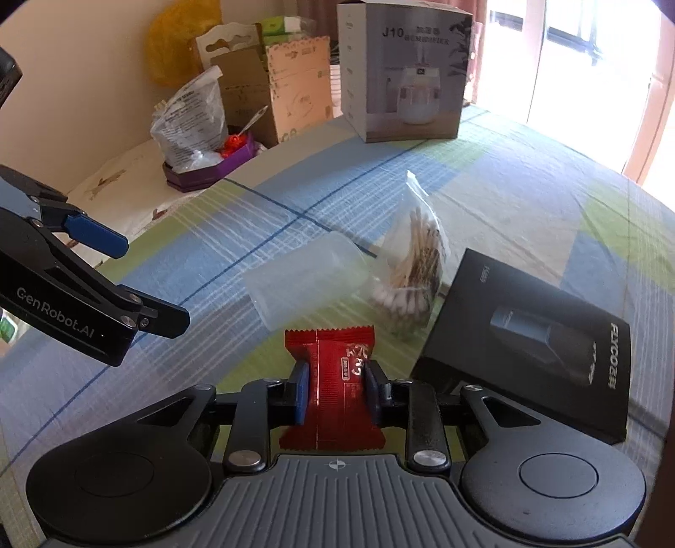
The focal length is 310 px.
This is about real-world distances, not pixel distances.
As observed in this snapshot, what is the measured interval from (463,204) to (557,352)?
0.591 feet

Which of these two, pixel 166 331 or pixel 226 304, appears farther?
pixel 226 304

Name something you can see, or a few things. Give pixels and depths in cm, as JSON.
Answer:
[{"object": "black box", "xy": [536, 337], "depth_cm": 13.3}, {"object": "white carton", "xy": [405, 72], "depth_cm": 27.9}, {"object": "red snack packet", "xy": [338, 358], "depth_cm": 13.0}]

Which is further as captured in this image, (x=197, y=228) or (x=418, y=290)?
(x=197, y=228)

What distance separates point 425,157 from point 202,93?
0.803m

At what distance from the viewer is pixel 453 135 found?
0.354 metres

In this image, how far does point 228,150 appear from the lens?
2.758ft

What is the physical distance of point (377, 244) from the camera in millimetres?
237

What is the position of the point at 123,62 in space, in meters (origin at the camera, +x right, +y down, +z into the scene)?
(-0.921, -0.994, 0.849)

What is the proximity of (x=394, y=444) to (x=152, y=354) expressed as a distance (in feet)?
0.522

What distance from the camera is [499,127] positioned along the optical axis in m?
0.397

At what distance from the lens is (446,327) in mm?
142

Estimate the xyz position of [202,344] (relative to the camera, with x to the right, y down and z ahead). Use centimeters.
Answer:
(-8.5, 3.4, 18.7)

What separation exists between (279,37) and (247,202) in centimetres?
111.3

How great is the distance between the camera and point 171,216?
11.02 inches

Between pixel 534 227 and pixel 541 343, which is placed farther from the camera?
pixel 534 227

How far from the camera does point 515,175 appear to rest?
0.304 m

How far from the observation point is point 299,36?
0.919 m
